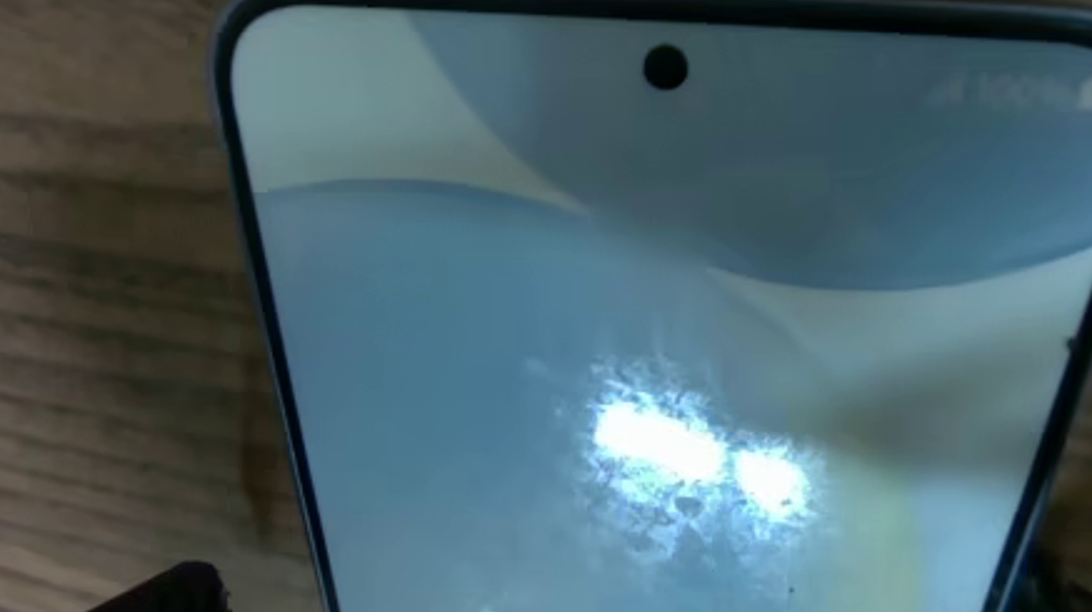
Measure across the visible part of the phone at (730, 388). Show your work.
Real size ≈ 7.4 cm
Edges: (276, 371), (1075, 401)
Apparent size = √((1075 − 276)² + (401 − 371)²) = 800 px
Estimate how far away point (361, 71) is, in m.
0.06
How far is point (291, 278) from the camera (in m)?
0.07
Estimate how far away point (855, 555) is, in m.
0.08
